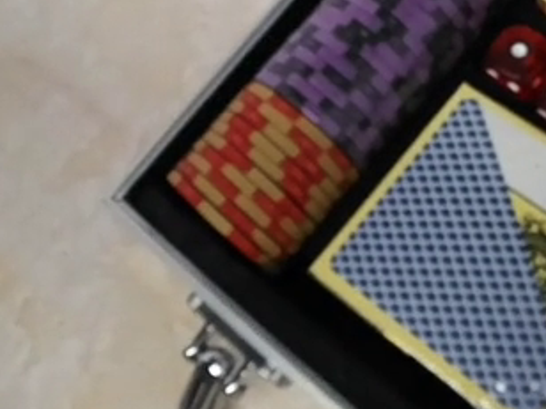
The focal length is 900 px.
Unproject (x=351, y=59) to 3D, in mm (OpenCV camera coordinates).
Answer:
(20, -36, 225)

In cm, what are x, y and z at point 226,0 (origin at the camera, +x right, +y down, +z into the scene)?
(-1.6, -6.8, 29.7)

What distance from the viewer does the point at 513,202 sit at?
0.711ft

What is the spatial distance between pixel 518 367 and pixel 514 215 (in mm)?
37

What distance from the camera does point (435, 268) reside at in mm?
218

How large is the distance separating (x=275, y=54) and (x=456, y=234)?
67 mm

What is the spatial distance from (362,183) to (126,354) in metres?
0.089

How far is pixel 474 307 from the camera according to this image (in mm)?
212

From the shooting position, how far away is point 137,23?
1.004ft

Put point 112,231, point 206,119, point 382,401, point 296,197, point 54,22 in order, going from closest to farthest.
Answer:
point 382,401 < point 296,197 < point 206,119 < point 112,231 < point 54,22

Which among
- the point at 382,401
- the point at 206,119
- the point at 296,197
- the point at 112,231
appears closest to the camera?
the point at 382,401

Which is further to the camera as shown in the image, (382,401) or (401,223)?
(401,223)

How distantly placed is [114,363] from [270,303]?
6.7 cm

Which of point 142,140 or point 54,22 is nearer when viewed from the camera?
point 142,140

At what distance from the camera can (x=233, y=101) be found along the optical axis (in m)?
0.237

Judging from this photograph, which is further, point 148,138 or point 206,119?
point 148,138

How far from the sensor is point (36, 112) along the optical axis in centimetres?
30.7

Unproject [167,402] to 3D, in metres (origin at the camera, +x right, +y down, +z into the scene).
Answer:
(-0.030, 0.057, 0.256)

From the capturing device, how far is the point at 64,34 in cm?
31.5

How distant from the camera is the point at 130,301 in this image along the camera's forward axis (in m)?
0.271

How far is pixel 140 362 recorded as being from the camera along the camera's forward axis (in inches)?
10.35

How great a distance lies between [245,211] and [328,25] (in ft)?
0.173
